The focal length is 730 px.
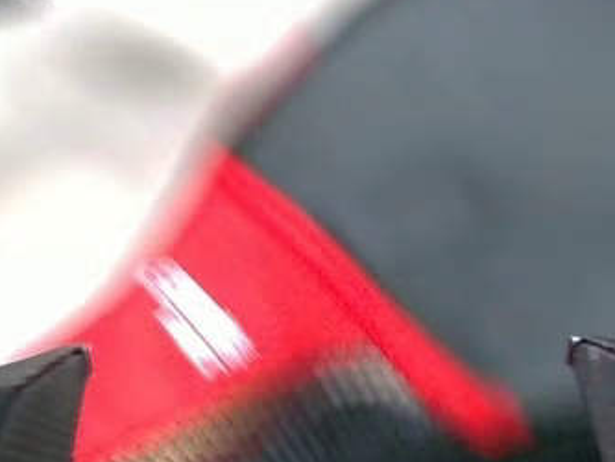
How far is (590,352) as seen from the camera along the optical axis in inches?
4.02

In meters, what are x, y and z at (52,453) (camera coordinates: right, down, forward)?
(-0.031, 0.027, 0.083)

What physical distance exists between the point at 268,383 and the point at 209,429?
0.061 ft

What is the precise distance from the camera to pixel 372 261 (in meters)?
0.203

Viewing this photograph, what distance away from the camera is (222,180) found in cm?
22.1

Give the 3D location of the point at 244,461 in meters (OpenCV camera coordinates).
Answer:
(-0.015, 0.055, 0.170)

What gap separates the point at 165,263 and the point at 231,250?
20mm

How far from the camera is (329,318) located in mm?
186

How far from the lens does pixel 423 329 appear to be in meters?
0.189

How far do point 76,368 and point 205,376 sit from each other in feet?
0.304

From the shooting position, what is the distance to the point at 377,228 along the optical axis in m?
0.210

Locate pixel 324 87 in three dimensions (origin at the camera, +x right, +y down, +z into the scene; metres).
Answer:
(0.005, -0.046, 0.244)

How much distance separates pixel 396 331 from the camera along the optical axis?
0.181m

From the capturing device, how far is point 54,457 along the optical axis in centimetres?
8.3

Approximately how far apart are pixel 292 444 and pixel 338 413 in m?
0.013

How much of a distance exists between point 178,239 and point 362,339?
2.57 inches

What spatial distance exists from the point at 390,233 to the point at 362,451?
0.217 feet

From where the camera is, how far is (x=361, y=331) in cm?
18.2
